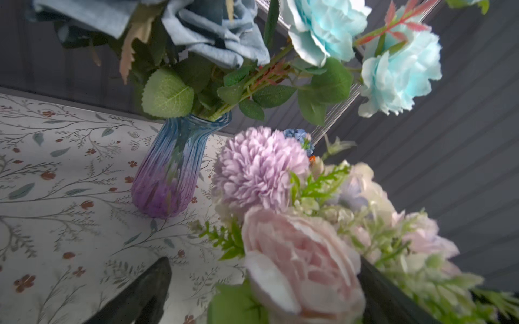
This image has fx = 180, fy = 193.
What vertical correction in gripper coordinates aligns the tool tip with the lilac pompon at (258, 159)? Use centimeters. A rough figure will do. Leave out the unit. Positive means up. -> 4
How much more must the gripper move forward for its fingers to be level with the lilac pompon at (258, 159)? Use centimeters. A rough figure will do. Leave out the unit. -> 3
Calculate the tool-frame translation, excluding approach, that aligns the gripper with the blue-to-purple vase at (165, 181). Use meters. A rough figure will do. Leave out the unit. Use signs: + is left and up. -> (0.15, -0.07)
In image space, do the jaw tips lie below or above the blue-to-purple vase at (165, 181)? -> below
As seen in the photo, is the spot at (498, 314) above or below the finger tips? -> below
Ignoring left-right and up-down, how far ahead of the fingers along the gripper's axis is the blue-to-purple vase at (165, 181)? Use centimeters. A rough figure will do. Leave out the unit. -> 19
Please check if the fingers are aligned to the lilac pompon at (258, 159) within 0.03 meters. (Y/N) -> N
